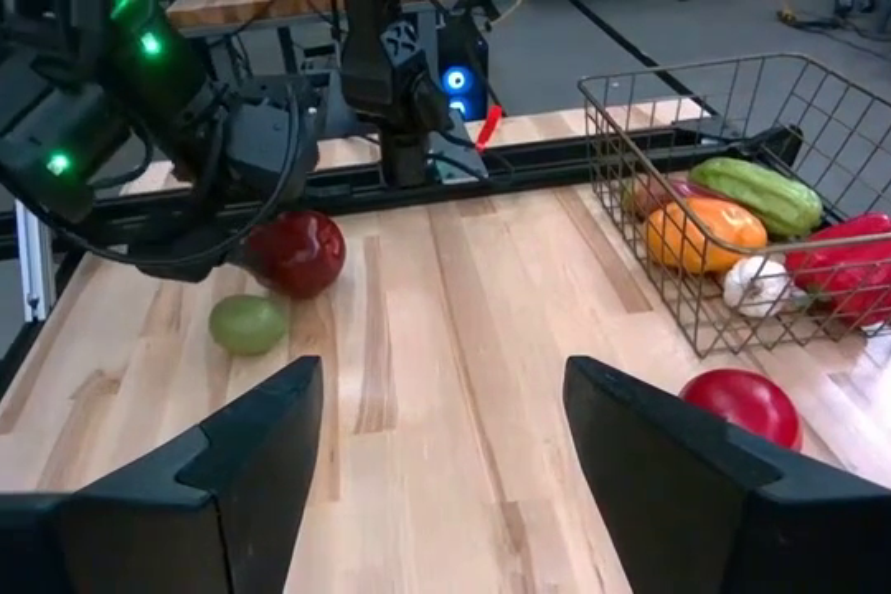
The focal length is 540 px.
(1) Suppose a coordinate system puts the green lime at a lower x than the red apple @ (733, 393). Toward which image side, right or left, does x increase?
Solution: Right
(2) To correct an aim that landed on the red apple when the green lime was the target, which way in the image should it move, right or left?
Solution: Left
